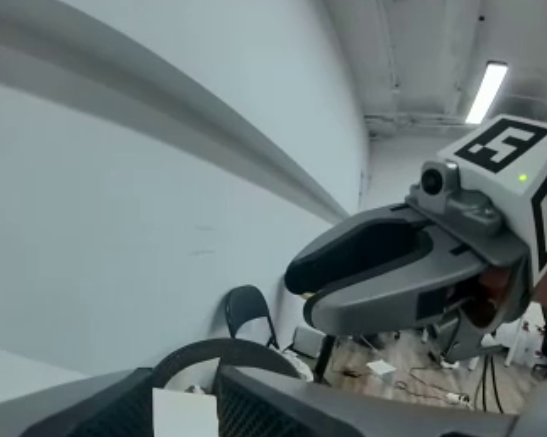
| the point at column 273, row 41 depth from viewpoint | 1116 millimetres |
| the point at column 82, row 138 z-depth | 509 millimetres |
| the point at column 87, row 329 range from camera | 543 millimetres |
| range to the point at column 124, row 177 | 636 millimetres |
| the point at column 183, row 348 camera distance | 841 millimetres |
